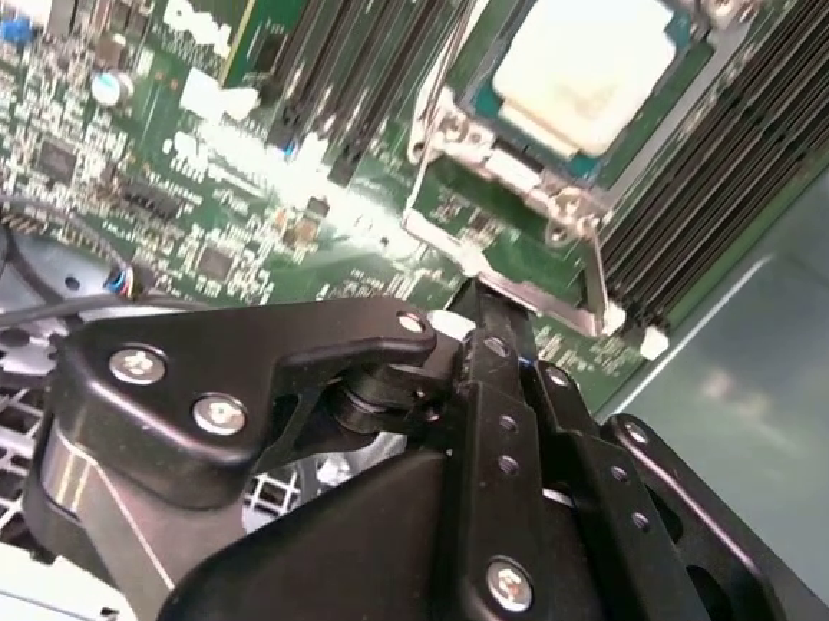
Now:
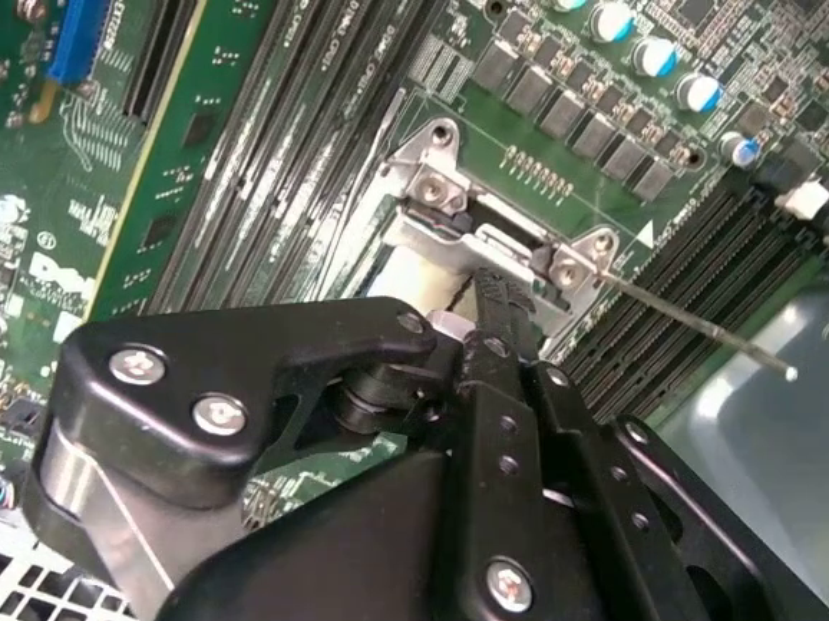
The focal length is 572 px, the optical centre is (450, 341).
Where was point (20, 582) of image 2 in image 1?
hidden
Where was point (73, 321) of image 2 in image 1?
[202, 82]
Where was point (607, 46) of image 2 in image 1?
out of view
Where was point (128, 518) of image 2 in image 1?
on the gripper
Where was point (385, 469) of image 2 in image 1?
on the gripper
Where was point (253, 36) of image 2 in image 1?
out of view
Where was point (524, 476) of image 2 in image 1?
on the gripper
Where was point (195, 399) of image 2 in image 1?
on the gripper
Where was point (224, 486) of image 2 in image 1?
on the gripper
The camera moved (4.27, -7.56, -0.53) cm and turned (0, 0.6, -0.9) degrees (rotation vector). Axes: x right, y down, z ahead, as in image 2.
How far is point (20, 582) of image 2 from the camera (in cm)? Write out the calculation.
In image 1: hidden, so can't triangulate
Depth by eye ~ 24.2 cm
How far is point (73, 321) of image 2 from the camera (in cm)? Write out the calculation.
In image 1: (202, 82)
Lens distortion: small
Without the rotation = (202, 82) rotated by (0, -0.6, 0.9) degrees = (199, 77)
Parallax in y = 77 - 321 = -244 px
Pixels from centre = 77 - 341 = -264 px
Depth = (focal length * move down - pixels from centre * move ahead) / parallax = (572 * (-7.56) - (-264) * (-0.53)) / (-244) = (-4324.32 - 139.92) / (-244) = -4464.24 / (-244) = 18.3 cm
